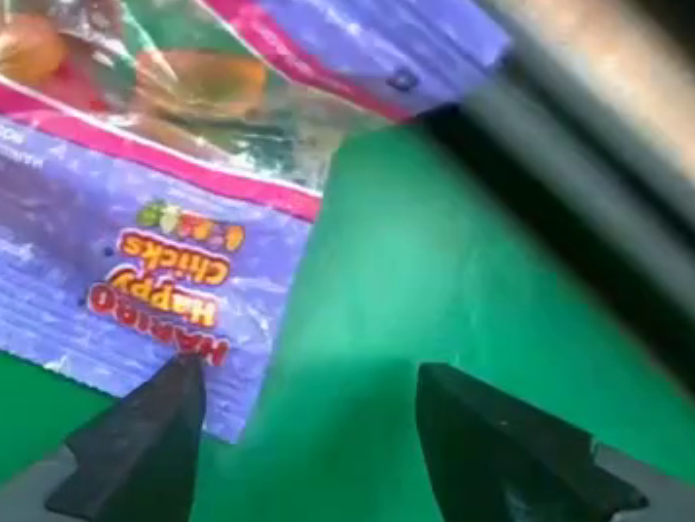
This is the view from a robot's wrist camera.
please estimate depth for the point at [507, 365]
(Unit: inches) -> Around 4.3 in.
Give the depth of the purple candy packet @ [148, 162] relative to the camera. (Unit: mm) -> I'd estimate 92 mm.
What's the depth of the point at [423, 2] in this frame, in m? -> Around 0.101 m.
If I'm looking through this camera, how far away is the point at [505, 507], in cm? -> Its depth is about 7.9 cm.
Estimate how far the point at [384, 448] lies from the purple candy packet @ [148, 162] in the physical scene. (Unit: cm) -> Estimated: 5.7 cm.
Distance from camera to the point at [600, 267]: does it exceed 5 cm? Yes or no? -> Yes.
